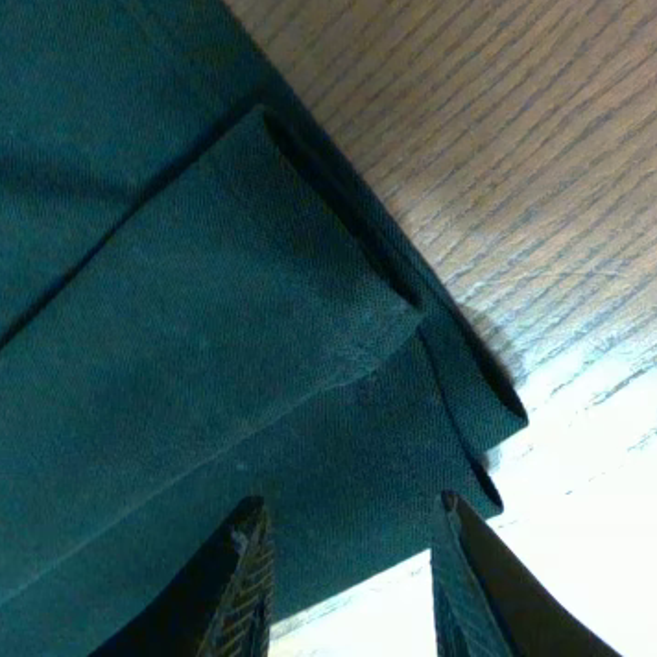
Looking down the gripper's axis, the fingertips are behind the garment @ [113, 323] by 3.2 inches.
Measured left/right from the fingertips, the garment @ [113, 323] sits 2.6 inches left.
